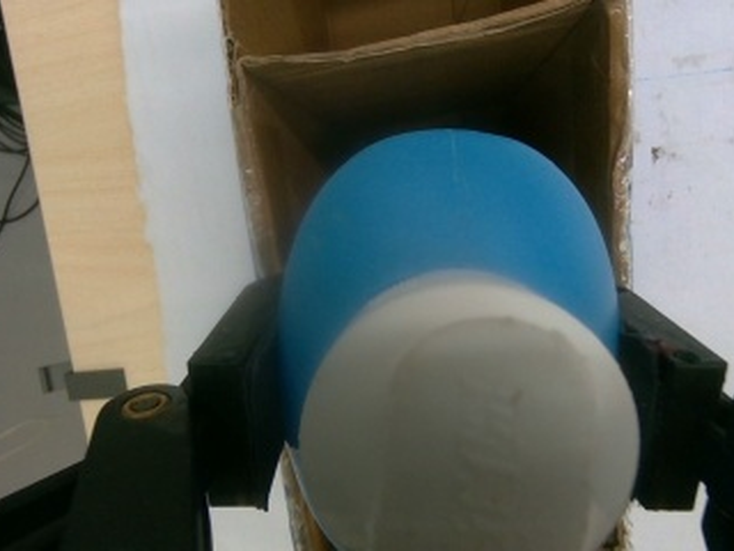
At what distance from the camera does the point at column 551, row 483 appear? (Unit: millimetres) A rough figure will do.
57 mm

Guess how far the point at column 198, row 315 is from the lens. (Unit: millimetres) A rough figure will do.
329 mm

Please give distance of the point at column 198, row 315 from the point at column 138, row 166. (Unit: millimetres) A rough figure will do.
103 mm

